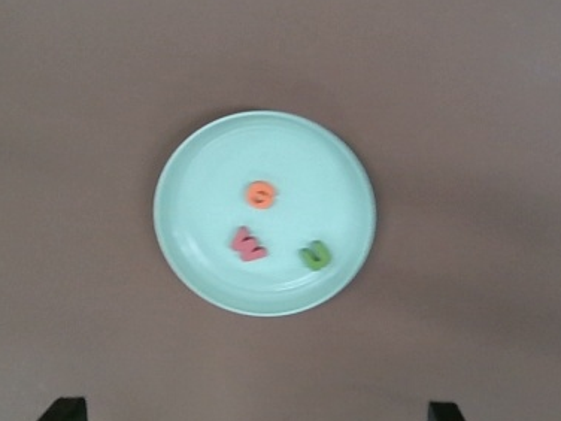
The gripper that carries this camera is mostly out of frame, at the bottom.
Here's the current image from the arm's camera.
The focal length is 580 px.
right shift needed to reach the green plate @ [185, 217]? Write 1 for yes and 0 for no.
0
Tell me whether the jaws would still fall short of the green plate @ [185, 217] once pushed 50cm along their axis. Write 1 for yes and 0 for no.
0
